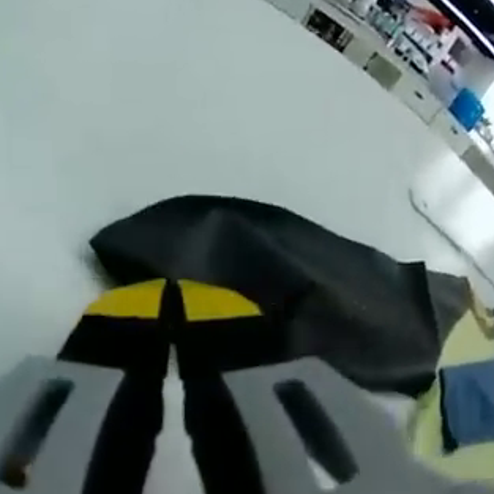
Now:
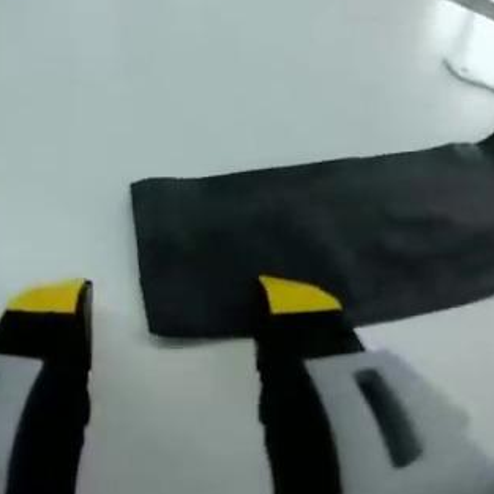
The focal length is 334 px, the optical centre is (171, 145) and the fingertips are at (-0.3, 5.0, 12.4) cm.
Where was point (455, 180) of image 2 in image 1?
[358, 274]
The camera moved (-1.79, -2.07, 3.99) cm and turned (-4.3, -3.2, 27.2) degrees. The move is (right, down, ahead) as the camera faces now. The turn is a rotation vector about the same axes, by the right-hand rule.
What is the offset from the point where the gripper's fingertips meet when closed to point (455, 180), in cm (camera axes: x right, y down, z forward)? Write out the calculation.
In image 1: (358, 274)
Lens distortion: too large to triangulate
Depth ≈ 17.2 cm
Right of the camera ≈ 20.2 cm
Down from the camera ≈ 2.5 cm
Offset = (right, down, depth) - fingertips = (20.2, 2.5, 17.2) - (-0.3, 5.0, 12.4) = (20.5, -2.5, 4.8) cm
If I closed now, would that point be between the fingertips? no
